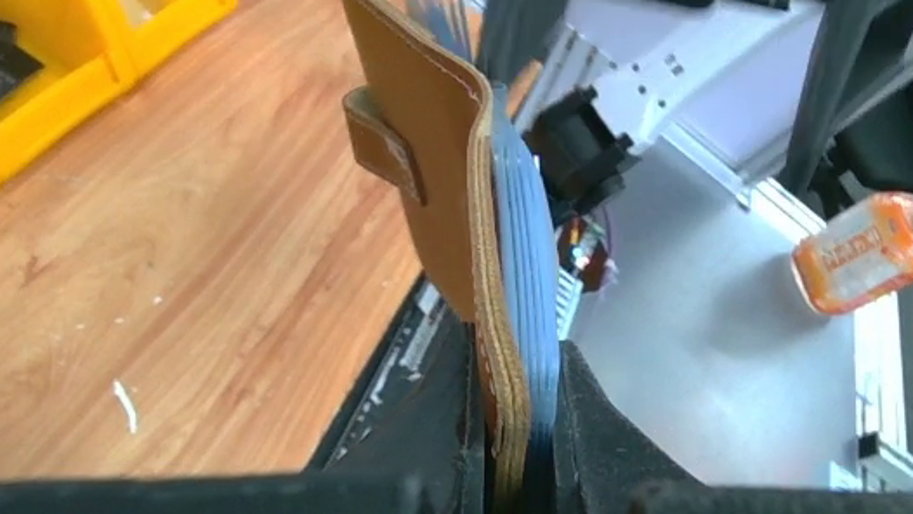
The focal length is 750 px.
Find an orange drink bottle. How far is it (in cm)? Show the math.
Location: (875, 250)
Endpoints: (865, 200), (904, 285)
Apparent size = √((904 − 865)² + (285 − 200)²) = 94 px
True size ≈ 10.3 cm
Depth = focal length × true size ÷ apparent size = 750 × 10.3 ÷ 94 = 82.2 cm
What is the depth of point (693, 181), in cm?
89.5
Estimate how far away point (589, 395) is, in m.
0.10
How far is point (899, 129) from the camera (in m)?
2.40
